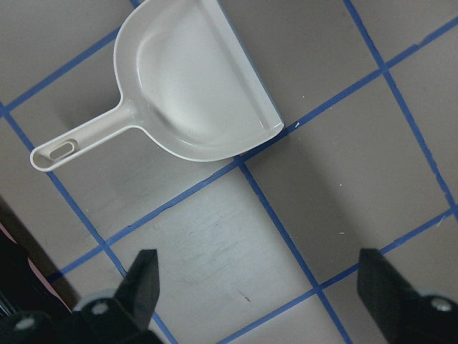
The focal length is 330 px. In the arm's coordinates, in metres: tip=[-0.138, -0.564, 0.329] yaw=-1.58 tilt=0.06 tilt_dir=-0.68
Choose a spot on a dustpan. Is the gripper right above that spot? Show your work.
Dustpan: at (193, 92)
Where the gripper would land: (240, 161)
Error right in the image ~ -0.064 m
Error up in the image ~ 0.096 m
Image right, in the arm's axes = (cos(yaw), sin(yaw)) = (cos(-1.58), sin(-1.58)) = (-0.009, -1.000)
Image up, in the arm's axes = (-sin(yaw), cos(yaw)) = (1.000, -0.009)
Move = error right * image right + error up * image up = -0.064 * (-0.009, -1.000) + 0.096 * (1.000, -0.009) = (0.097, 0.063) m
Goal = tip + move = (-0.138, -0.564) + (0.097, 0.063) = (-0.041, -0.501) m
Length of the move = sqrt(0.097**2 + 0.063**2) = 0.116 m
Lined up (within 0.02 m)? 0.116 >= 0.02, so no
